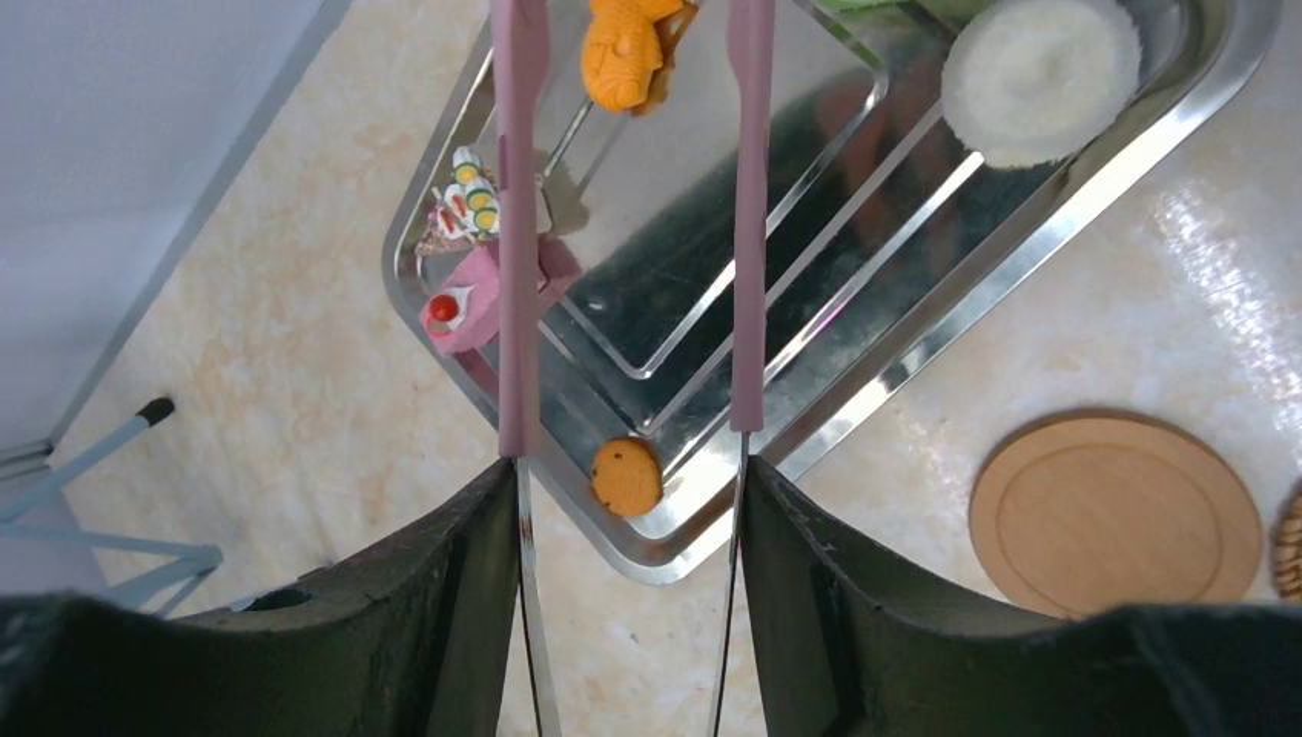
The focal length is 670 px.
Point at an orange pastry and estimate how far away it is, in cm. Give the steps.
Position in the image: (622, 63)
Edge pixels: (584, 45), (662, 58)
Apparent span = sqrt((662 - 584)^2 + (58 - 45)^2) = 79 px
Real span ≈ 3.5 cm
Depth = focal length * real span / apparent span = 670 * 3.5 / 79 = 29.7 cm
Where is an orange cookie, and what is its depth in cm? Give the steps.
Position in the image: (627, 478)
Edge pixels: (617, 438), (636, 516)
Apparent span = sqrt((636 - 617)^2 + (516 - 438)^2) = 80 px
Real span ≈ 4.3 cm
Depth = focal length * real span / apparent span = 670 * 4.3 / 80 = 36.0 cm
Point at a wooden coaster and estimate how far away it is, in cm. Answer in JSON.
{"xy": [1112, 515], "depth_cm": 24.1}
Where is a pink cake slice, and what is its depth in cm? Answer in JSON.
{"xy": [478, 300], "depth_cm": 33.3}
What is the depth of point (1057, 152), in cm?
21.5
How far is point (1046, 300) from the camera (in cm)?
24.1
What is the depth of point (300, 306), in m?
0.465
